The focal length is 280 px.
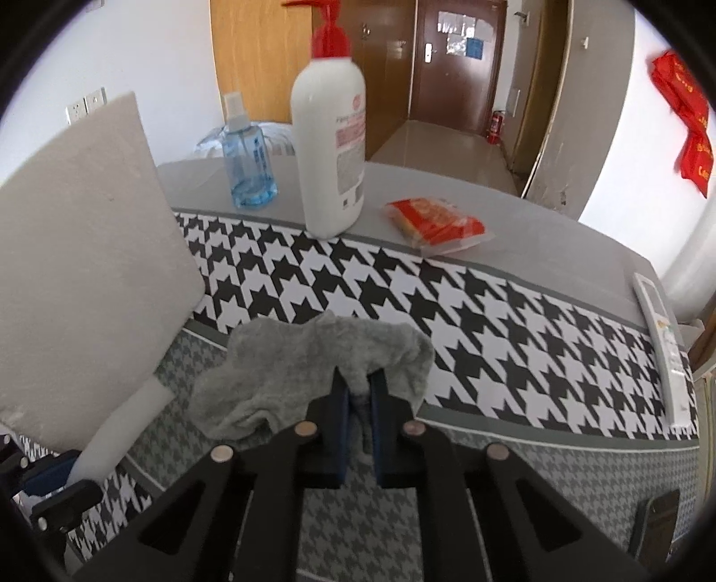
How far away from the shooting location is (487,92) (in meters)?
2.260

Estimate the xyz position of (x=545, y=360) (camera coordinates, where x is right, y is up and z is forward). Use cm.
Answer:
(13.1, -3.9, 15.7)

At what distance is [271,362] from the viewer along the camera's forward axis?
0.137m

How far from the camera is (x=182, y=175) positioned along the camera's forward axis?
34.6cm

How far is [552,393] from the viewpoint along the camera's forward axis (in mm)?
142

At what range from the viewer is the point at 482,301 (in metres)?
0.189

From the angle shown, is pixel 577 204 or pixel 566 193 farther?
pixel 566 193

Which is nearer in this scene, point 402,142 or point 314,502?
point 314,502

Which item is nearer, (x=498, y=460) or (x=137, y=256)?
(x=498, y=460)

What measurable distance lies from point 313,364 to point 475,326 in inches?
4.51

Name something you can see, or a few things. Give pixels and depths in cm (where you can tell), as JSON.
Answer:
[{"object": "red packet", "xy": [434, 223], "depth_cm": 20.9}, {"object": "white remote", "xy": [662, 344]}, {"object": "white pump bottle", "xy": [331, 148], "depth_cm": 16.4}, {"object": "grey fuzzy cloth", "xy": [313, 371], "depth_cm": 12.1}, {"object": "blue spray bottle", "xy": [249, 165], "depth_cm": 22.9}]

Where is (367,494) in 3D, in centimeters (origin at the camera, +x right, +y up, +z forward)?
(0.4, -9.5, 11.4)

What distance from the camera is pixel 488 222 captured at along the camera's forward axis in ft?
0.820

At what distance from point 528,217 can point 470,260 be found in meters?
0.131

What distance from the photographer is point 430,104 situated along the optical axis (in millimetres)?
2656

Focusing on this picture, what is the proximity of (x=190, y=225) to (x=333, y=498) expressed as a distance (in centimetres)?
28.6

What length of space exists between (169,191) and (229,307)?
284mm

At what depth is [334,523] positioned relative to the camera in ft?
0.339
